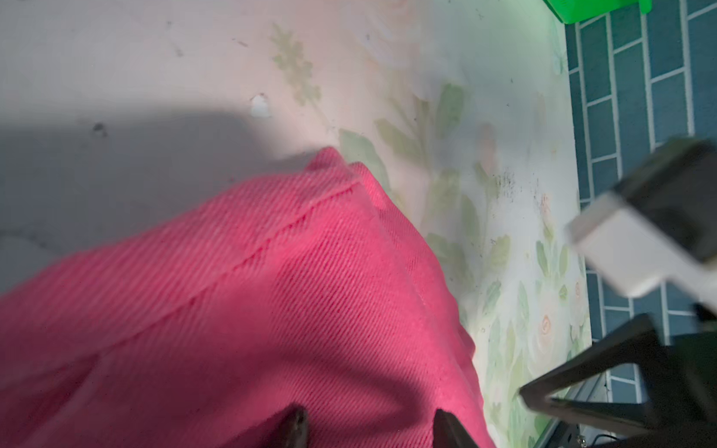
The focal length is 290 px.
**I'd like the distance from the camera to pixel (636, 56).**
About 46.7 cm.

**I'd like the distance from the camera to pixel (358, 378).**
About 9.8 cm.

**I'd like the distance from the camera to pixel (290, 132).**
About 14.2 cm.

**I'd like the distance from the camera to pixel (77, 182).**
About 9.4 cm.

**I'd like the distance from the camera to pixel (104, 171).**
About 9.8 cm.

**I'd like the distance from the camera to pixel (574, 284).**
About 43.0 cm.

